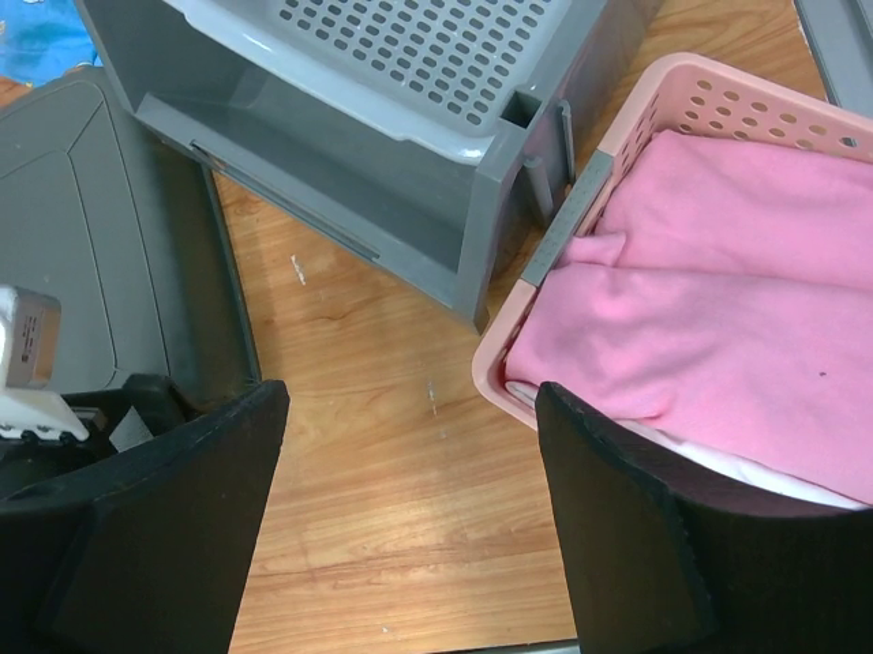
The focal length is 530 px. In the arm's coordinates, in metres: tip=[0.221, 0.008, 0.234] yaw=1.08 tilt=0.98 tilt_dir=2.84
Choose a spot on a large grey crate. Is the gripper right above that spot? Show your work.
Large grey crate: at (434, 218)
Going straight down, the gripper lands at: (491, 382)
Gap right in the picture ~ -0.052 m
Gap up in the picture ~ 0.114 m
Picture right, in the arm's axes = (cos(yaw), sin(yaw)) = (cos(1.08), sin(1.08)) = (0.471, 0.882)
Picture up, in the arm's axes = (-sin(yaw), cos(yaw)) = (-0.882, 0.471)
Move = gap right * picture right + gap up * picture up = -0.052 * (0.471, 0.882) + 0.114 * (-0.882, 0.471) = (-0.125, 0.008) m
New position = tip + move = (0.221, 0.008) + (-0.125, 0.008) = (0.096, 0.016) m
Distance to move = sqrt((-0.125)**2 + 0.008**2) = 0.125 m
Lined up (within 0.02 m)? 0.125 >= 0.02, so no
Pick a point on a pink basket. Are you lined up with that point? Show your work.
Pink basket: at (689, 94)
Going straight down, the gripper lands at: (491, 382)
Gap right in the picture ~ 0.108 m
Gap up in the picture ~ 0.158 m
Picture right, in the arm's axes = (cos(yaw), sin(yaw)) = (cos(1.08), sin(1.08)) = (0.471, 0.882)
Picture up, in the arm's axes = (-sin(yaw), cos(yaw)) = (-0.882, 0.471)
Move = gap right * picture right + gap up * picture up = 0.108 * (0.471, 0.882) + 0.158 * (-0.882, 0.471) = (-0.088, 0.170) m
New position = tip + move = (0.221, 0.008) + (-0.088, 0.170) = (0.133, 0.178) m
Distance to move = sqrt((-0.088)**2 + 0.170**2) = 0.191 m
Lined up (within 0.02 m)? 0.191 >= 0.02, so no
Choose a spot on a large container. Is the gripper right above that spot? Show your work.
Large container: at (428, 177)
Going straight down, the gripper lands at: (491, 382)
Gap right in the picture ~ -0.056 m
Gap up in the picture ~ 0.145 m
Picture right, in the arm's axes = (cos(yaw), sin(yaw)) = (cos(1.08), sin(1.08)) = (0.471, 0.882)
Picture up, in the arm's axes = (-sin(yaw), cos(yaw)) = (-0.882, 0.471)
Move = gap right * picture right + gap up * picture up = -0.056 * (0.471, 0.882) + 0.145 * (-0.882, 0.471) = (-0.154, 0.019) m
New position = tip + move = (0.221, 0.008) + (-0.154, 0.019) = (0.067, 0.027) m
Distance to move = sqrt((-0.154)**2 + 0.019**2) = 0.155 m
Lined up (within 0.02 m)? 0.155 >= 0.02, so no
